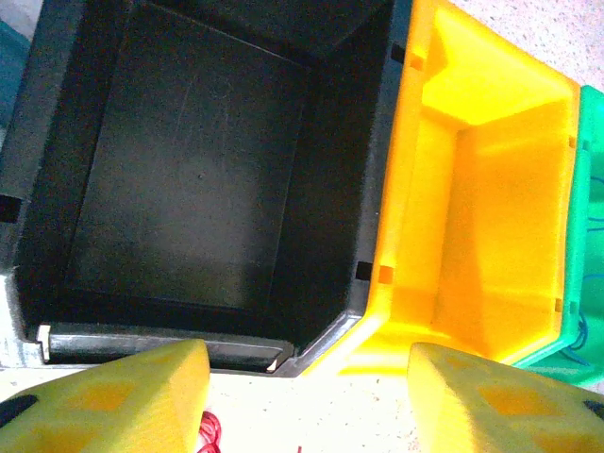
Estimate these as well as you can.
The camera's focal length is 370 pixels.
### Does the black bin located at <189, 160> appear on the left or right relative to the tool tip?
Left.

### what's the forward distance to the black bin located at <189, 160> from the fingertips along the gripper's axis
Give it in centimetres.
11.2 centimetres.

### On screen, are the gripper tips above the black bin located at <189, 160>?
No.

